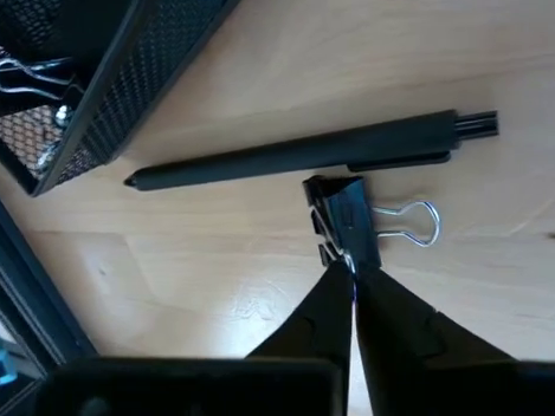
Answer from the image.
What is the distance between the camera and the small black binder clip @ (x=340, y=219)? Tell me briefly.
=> The small black binder clip @ (x=340, y=219) sits 12 centimetres from the camera.
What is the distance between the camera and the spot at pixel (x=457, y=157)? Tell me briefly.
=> The spot at pixel (x=457, y=157) sits 10 centimetres from the camera.
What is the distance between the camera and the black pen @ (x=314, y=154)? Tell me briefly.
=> The black pen @ (x=314, y=154) sits 12 centimetres from the camera.
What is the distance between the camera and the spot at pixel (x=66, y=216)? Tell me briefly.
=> The spot at pixel (x=66, y=216) sits 23 centimetres from the camera.
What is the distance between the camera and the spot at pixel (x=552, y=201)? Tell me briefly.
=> The spot at pixel (x=552, y=201) sits 10 centimetres from the camera.
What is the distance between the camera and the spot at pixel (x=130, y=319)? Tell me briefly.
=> The spot at pixel (x=130, y=319) sits 25 centimetres from the camera.
